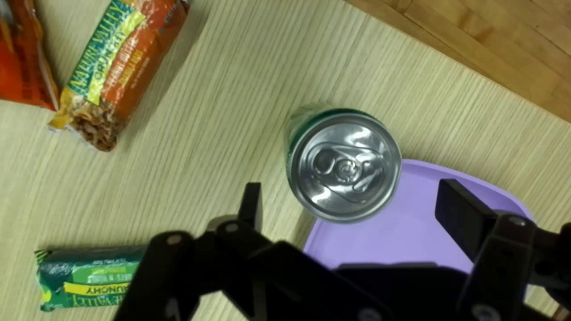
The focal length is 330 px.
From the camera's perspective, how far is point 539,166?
275 millimetres

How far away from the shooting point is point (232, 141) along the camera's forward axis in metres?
0.252

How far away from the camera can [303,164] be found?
6.00 inches

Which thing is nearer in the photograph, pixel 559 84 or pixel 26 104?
pixel 26 104

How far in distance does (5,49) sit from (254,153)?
16.6cm

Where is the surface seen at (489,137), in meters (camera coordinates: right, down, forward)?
(0.164, -0.019, 0.267)

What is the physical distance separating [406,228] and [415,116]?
94 millimetres

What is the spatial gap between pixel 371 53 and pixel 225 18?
11.1 cm

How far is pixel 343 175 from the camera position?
153 millimetres

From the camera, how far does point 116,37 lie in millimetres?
210

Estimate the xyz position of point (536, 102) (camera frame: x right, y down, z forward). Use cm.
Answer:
(75.7, -17.8, 99.7)

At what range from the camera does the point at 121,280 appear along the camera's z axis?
0.243 m

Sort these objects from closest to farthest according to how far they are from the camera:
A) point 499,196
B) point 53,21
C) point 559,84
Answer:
point 53,21 < point 499,196 < point 559,84

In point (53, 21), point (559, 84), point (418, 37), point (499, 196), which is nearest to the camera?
point (53, 21)

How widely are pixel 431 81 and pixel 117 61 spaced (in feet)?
0.741

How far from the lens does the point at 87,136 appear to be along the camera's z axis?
22.4 centimetres

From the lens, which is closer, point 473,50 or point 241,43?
point 241,43

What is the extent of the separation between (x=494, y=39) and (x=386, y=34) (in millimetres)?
916

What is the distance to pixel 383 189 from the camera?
0.155 m

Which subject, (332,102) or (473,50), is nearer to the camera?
(332,102)

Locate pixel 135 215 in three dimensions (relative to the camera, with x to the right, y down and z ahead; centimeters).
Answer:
(-12.0, 4.3, 25.8)

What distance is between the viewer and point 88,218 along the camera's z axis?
256mm

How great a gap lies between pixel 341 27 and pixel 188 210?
0.601 ft
